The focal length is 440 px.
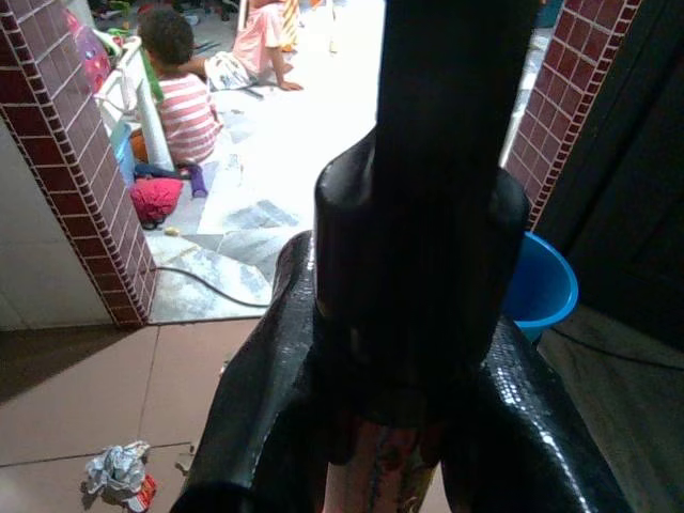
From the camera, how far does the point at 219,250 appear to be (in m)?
1.18

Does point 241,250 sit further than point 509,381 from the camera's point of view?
Yes

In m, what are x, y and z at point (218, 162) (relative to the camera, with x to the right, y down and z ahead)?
(-0.432, -0.323, 1.478)

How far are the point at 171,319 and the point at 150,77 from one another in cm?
71.9

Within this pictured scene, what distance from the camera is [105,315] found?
3.149 ft

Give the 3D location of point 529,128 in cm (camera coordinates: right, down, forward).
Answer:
(41.3, -29.1, 97.5)

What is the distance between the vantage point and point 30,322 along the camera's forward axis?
943mm

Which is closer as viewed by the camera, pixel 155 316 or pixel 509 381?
pixel 509 381

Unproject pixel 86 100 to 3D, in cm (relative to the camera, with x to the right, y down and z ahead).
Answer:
(-45.0, -27.3, 75.0)

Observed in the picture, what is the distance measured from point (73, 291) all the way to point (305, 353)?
1.00 meters

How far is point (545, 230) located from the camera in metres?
1.02

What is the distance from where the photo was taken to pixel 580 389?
91.3 centimetres

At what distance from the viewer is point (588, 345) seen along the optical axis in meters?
0.99

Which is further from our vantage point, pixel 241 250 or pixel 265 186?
pixel 265 186

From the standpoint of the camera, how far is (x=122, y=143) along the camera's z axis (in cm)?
121.7

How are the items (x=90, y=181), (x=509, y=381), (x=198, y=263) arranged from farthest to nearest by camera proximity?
(x=198, y=263)
(x=90, y=181)
(x=509, y=381)

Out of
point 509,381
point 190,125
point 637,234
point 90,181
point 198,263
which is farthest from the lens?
point 190,125

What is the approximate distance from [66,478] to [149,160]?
92.9 cm

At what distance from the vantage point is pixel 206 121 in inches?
55.88

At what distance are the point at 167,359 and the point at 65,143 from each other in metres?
0.47

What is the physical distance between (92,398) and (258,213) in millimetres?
651

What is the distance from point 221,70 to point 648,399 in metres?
1.87

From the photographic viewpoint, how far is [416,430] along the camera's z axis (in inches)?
2.58
